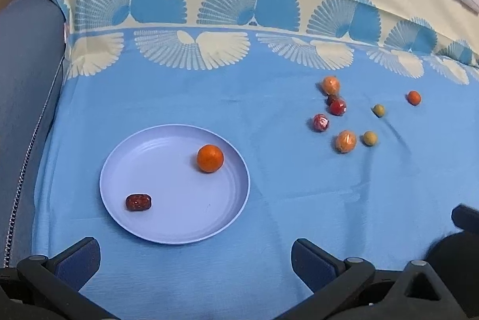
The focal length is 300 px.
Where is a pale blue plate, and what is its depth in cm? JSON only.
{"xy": [166, 225], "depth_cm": 36.3}
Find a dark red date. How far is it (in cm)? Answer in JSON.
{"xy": [138, 202], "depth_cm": 36.4}
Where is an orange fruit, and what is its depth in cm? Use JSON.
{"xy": [210, 158], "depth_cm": 40.6}
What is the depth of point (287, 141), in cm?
47.1
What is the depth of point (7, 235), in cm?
28.1
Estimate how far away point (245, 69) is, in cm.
59.7
